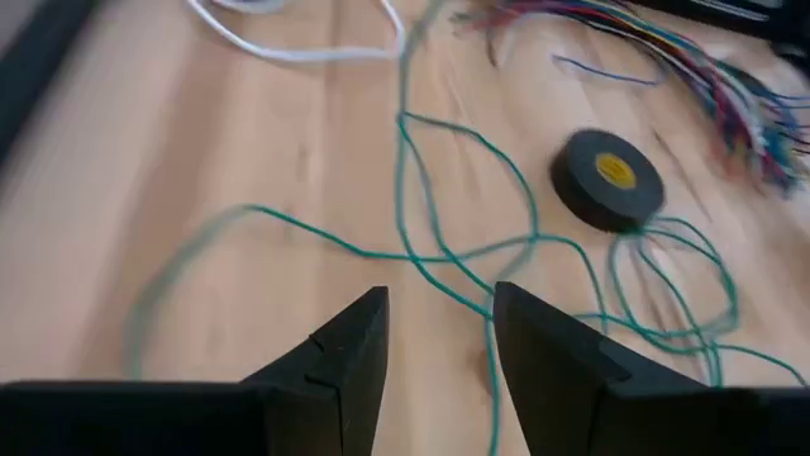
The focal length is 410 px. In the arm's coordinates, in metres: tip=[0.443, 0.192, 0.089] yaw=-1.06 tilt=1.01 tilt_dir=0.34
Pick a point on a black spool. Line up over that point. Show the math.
Black spool: pixel (609, 185)
Spot straight below the gripper: (381, 393)
Offset right in the image ~ 0.141 m
Offset up in the image ~ 0.132 m
Image right, in the arm's axes = (cos(yaw), sin(yaw)) = (cos(-1.06), sin(-1.06)) = (0.489, -0.872)
Image up, in the arm's axes = (-sin(yaw), cos(yaw)) = (0.872, 0.489)
Move = offset right * image right + offset up * image up = 0.141 * (0.489, -0.872) + 0.132 * (0.872, 0.489) = (0.184, -0.058) m
New position = tip + move = (0.443, 0.192) + (0.184, -0.058) = (0.627, 0.134) m
Distance to move = sqrt(0.184**2 + (-0.058)**2) = 0.193 m
Already lined up (within 0.02 m)? 0.193 >= 0.02, so no
